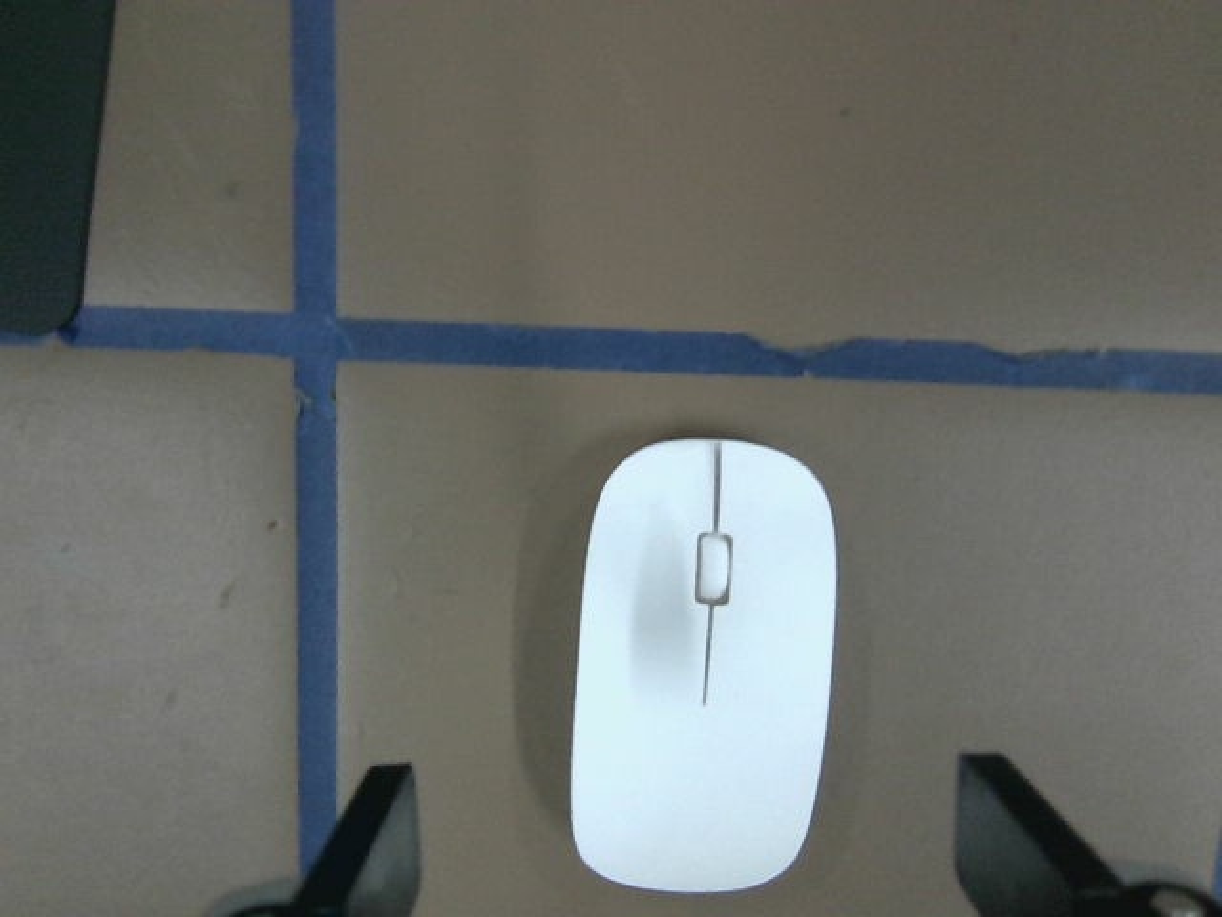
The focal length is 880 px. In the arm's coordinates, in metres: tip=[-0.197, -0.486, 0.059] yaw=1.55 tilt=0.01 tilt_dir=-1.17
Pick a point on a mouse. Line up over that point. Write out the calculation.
Mouse: at (703, 658)
Going straight down, the gripper lands at: (670, 702)
Error right in the picture ≈ 0.008 m
Error up in the picture ≈ 0.010 m
Picture right, in the arm's axes = (cos(yaw), sin(yaw)) = (cos(1.55), sin(1.55)) = (0.021, 1.000)
Picture up, in the arm's axes = (-sin(yaw), cos(yaw)) = (-1.000, 0.021)
Move = error right · picture right + error up · picture up = 0.008 · (0.021, 1.000) + 0.010 · (-1.000, 0.021) = (-0.010, 0.008) m
New position = tip + move = (-0.197, -0.486) + (-0.010, 0.008) = (-0.207, -0.478) m
Distance to move = √((-0.010)² + 0.008²) = 0.013 m
Already lined up (within 0.02 m)? 0.013 < 0.02, so yes
